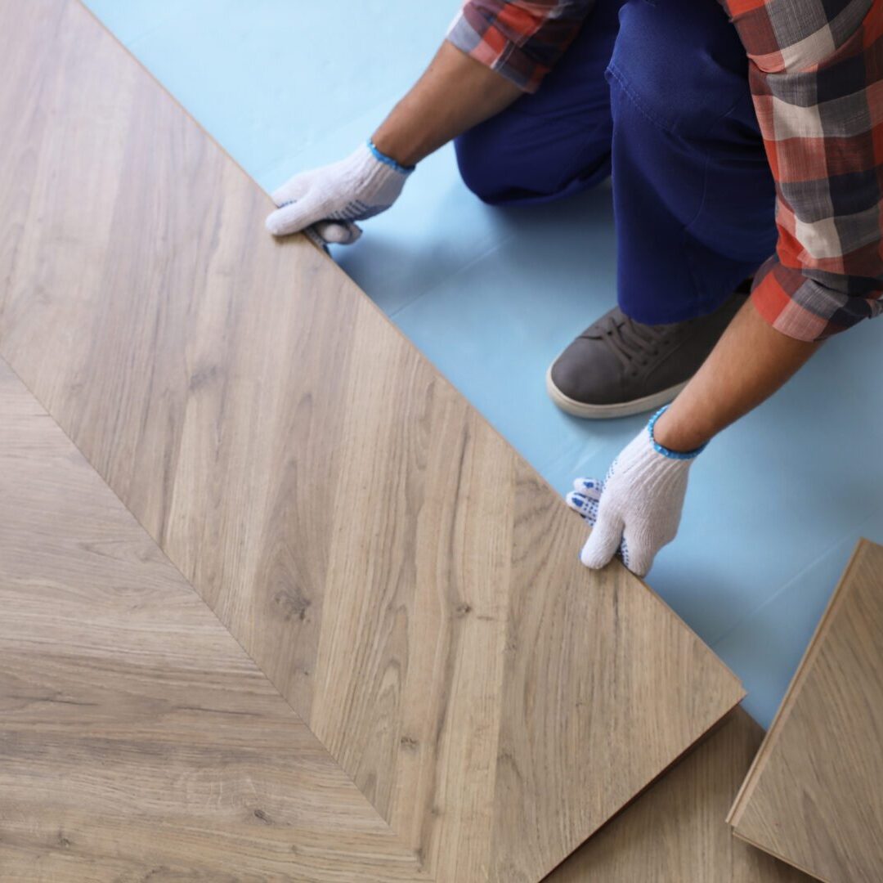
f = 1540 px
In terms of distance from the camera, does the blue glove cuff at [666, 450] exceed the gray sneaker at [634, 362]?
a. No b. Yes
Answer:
a
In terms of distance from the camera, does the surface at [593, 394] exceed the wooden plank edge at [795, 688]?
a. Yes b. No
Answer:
a
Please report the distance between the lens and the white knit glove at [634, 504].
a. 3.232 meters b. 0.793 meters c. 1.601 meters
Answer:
c
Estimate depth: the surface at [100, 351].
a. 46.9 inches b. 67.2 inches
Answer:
b
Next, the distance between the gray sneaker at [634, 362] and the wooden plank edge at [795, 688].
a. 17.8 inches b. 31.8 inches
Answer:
a
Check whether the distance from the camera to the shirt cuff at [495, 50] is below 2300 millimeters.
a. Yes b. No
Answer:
a
